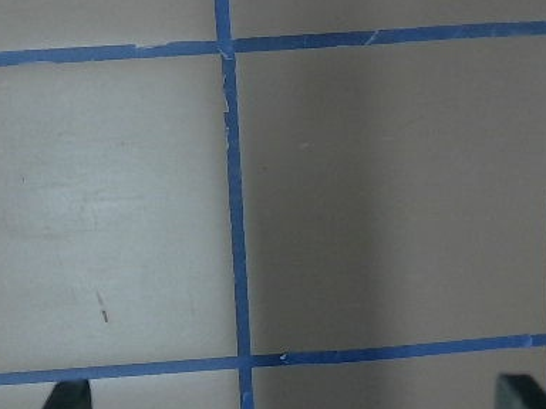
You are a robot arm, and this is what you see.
Prompt: Is the surface at (x=60, y=162) less than 40 inches from the camera? True or false?
Response: true

Prompt: Is the surface at (x=506, y=389) less than 8 inches from the camera? True or false?
Response: true

Prompt: Is the surface at (x=14, y=29) less than 10 inches from the camera? True or false?
Response: false

Prompt: Is the surface at (x=86, y=284) less than 8.5 inches from the camera? True or false?
Response: false

Prompt: Is the surface at (x=343, y=219) less than 9 inches from the camera? True or false?
Response: false

Prompt: Is the surface at (x=108, y=342) less than 8 inches from the camera? True or false?
Response: false

Prompt: From where this photo was taken, how far away is the surface at (x=41, y=237)? Answer in inches.
Response: approximately 18.7 inches

Prompt: Find the distance between the surface at (x=41, y=237) and the surface at (x=108, y=342). Answer in inches.
Response: approximately 3.7 inches

